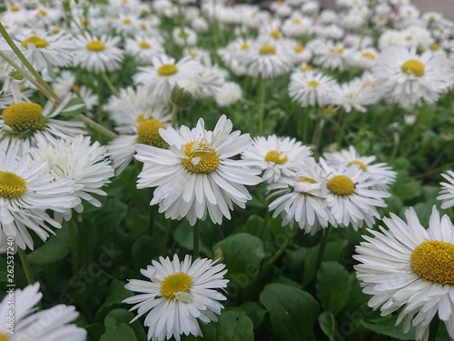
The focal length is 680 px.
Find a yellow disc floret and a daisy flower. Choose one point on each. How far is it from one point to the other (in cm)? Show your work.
Yellow disc floret: pixel (200, 157), depth ≈ 21.7 cm
Daisy flower: pixel (198, 172), depth ≈ 21.7 cm
Gap in the image plane ≈ 0.5 cm
Depth gap = 21.7 − 21.7 = 0.0 cm
Distance = √(gap in the image plane² + depth gap²) = √(0.5² + 0.0²) = 0.5 cm
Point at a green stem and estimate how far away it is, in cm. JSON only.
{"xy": [261, 105], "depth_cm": 38.1}
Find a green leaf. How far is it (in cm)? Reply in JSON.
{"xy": [332, 286], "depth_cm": 26.0}
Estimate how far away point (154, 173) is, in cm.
21.6
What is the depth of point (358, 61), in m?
0.452
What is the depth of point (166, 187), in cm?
21.3
